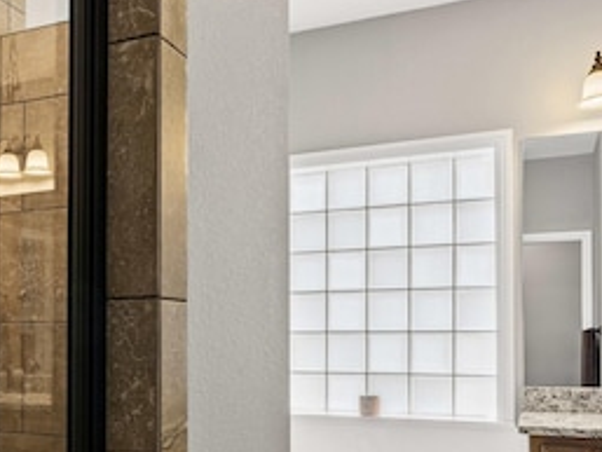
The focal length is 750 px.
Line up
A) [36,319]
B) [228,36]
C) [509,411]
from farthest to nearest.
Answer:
1. [509,411]
2. [228,36]
3. [36,319]

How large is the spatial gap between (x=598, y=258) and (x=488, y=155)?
0.64 meters

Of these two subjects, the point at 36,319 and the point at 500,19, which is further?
the point at 500,19

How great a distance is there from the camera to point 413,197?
3.58 m

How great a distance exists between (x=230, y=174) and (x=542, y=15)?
2.66 meters

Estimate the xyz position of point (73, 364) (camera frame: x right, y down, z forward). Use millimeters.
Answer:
(-262, 159, 829)

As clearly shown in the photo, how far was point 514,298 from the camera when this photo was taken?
3350 millimetres

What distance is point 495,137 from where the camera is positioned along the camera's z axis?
3439 millimetres

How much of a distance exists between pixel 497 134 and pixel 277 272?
2271 mm

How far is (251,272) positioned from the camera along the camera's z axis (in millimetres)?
1245

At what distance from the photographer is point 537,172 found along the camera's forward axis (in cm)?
341

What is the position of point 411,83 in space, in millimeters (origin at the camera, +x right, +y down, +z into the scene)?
(487, -632, 3628)

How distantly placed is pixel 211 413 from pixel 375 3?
112 inches

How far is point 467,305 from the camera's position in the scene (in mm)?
3437

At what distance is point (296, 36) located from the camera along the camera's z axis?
3847 mm

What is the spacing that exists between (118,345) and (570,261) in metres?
2.81

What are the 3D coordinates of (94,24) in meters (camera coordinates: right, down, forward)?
(-0.25, -0.24, 0.92)

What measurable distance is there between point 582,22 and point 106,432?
3090mm

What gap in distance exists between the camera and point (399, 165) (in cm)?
363

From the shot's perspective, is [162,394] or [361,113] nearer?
[162,394]

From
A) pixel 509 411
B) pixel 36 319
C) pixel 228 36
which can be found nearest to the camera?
pixel 36 319

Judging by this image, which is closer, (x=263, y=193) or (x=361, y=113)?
(x=263, y=193)

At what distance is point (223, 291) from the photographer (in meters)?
1.11
